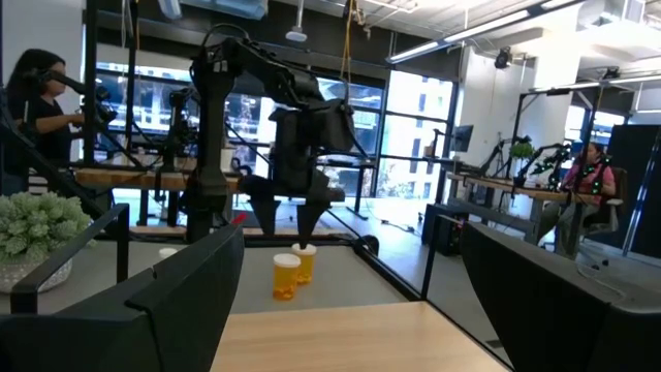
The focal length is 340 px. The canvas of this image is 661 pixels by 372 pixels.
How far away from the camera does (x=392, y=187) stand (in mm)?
4527

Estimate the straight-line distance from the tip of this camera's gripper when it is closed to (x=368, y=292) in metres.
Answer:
0.511

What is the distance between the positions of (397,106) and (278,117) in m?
4.243

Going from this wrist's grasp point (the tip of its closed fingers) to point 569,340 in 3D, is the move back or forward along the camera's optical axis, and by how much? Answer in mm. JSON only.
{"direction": "back", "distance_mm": 42}

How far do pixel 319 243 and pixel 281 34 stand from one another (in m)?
3.993

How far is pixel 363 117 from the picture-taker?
446.9 cm

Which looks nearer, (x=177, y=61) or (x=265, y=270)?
(x=265, y=270)

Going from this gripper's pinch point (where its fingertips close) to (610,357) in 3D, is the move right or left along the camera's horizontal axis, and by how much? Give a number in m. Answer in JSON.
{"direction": "right", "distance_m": 0.039}

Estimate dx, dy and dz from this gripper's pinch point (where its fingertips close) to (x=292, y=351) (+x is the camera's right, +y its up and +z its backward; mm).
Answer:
(-53, -175, -280)

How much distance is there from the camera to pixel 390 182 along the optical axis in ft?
14.820

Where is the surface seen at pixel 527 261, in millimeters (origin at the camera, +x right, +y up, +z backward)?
(47, -18, -79)

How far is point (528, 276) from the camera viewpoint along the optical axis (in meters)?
0.079

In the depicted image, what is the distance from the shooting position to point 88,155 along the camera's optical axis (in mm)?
1512

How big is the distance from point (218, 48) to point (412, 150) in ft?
13.773

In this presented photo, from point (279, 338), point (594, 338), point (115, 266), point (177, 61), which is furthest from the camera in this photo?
point (177, 61)

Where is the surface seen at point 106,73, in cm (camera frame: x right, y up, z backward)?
(-212.9, 107.2, -317.6)

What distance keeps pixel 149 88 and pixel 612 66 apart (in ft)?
18.275

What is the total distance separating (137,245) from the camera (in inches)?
25.80

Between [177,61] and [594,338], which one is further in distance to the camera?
[177,61]

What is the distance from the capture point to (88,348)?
4.5 cm

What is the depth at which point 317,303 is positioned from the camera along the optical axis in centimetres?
53.2

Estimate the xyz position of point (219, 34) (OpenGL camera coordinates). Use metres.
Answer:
(-0.197, 0.271, -0.597)

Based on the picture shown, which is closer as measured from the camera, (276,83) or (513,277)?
(513,277)

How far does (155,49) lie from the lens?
3764mm

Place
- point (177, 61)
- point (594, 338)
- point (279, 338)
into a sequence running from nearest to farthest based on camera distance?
point (594, 338)
point (279, 338)
point (177, 61)

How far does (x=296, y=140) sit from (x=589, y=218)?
3.652 m

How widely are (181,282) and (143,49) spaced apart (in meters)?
4.500
